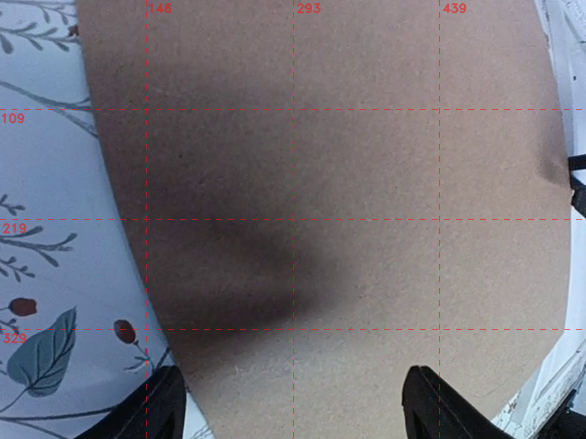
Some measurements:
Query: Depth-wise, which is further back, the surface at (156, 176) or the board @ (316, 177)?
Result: The board @ (316, 177).
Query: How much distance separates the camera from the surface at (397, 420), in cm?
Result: 15.0 cm.
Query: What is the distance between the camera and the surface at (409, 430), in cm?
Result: 8.6 cm.
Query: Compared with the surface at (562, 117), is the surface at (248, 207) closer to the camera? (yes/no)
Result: Yes.
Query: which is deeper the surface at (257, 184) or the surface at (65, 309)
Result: The surface at (257, 184).
